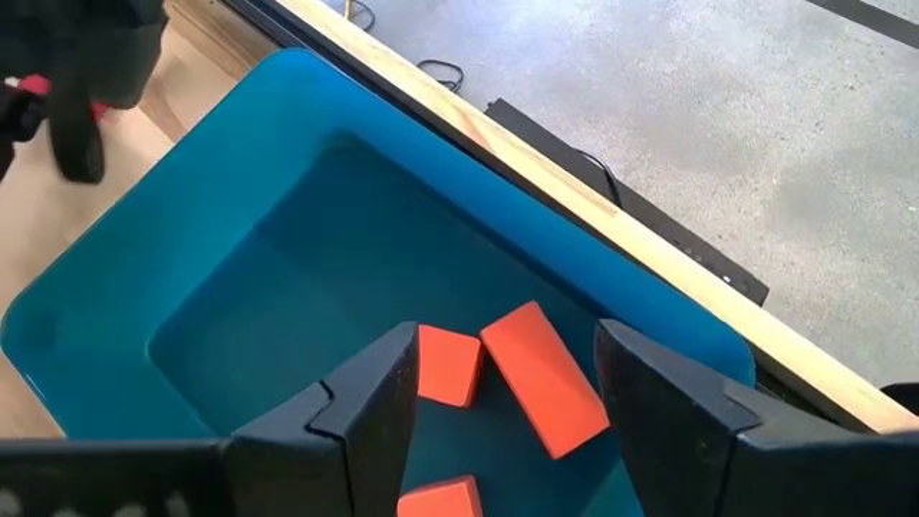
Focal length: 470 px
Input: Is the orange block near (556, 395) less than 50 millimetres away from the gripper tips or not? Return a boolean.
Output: false
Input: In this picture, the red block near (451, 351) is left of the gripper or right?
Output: left
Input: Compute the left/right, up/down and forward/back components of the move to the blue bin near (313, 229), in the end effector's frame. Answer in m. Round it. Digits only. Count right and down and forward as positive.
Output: -0.10, 0.02, 0.16
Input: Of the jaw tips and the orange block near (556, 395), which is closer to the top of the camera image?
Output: the jaw tips
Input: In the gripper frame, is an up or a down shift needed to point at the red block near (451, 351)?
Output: down
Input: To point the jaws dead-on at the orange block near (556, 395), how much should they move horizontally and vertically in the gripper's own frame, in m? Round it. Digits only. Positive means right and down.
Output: 0.03, 0.06
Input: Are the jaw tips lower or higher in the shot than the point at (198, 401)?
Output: higher
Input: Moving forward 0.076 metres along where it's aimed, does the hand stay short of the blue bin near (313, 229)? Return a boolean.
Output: true
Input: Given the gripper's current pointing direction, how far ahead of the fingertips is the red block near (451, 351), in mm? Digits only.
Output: 84
